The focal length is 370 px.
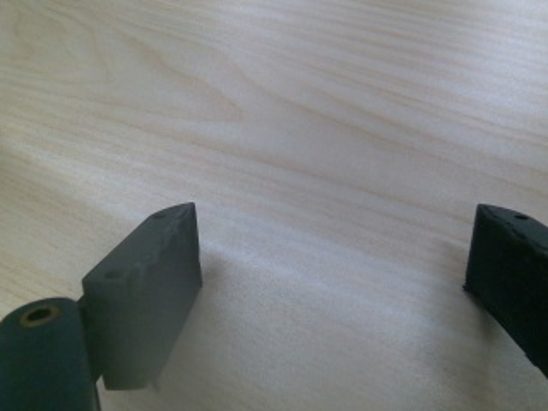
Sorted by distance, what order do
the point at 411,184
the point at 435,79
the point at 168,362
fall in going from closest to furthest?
the point at 168,362, the point at 411,184, the point at 435,79

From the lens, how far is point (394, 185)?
0.392 feet

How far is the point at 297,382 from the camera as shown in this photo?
0.094m

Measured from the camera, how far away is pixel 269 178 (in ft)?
0.407

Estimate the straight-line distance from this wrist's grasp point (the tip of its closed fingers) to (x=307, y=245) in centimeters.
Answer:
0.9

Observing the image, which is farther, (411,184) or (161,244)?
(411,184)

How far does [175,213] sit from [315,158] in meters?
0.058

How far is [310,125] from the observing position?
0.134 metres

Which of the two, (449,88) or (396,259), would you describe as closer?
(396,259)

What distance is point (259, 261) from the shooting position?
4.35 inches

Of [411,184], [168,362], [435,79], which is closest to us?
[168,362]

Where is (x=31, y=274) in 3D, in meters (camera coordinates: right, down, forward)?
(-0.070, 0.020, 0.113)

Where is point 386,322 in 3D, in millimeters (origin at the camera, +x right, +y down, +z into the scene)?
(31, 32, 99)

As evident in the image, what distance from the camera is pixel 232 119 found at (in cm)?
13.8

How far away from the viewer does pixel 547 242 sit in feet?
0.220

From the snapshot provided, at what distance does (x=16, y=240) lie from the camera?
0.119m

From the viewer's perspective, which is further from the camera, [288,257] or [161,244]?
[288,257]

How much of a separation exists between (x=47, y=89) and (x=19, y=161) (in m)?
0.034

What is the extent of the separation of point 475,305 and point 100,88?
152mm

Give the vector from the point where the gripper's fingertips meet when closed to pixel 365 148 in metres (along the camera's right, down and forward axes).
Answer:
(0.015, -0.026, 0.016)

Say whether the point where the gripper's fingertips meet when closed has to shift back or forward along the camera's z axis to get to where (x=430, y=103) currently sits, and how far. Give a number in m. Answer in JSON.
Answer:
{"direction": "forward", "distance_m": 0.024}

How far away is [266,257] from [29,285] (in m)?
0.068

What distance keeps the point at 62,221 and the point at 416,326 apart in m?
0.111

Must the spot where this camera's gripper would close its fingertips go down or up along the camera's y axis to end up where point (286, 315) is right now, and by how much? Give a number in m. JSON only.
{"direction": "down", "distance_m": 0.024}

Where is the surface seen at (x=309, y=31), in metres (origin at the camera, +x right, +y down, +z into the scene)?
(0.015, -0.075, 0.158)

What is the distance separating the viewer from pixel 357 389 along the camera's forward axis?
9.2cm
